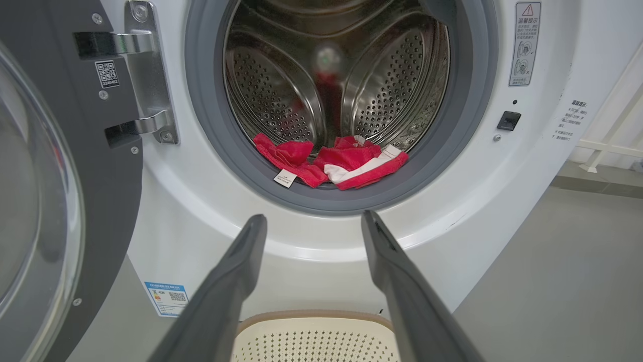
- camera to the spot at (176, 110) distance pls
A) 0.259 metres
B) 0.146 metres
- A
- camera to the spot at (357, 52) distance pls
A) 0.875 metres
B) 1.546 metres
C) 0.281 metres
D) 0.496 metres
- D
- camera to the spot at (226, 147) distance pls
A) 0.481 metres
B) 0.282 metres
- B
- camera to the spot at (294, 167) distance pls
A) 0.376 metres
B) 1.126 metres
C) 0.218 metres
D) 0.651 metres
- A
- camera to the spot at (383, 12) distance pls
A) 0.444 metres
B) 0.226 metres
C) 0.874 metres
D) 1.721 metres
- A
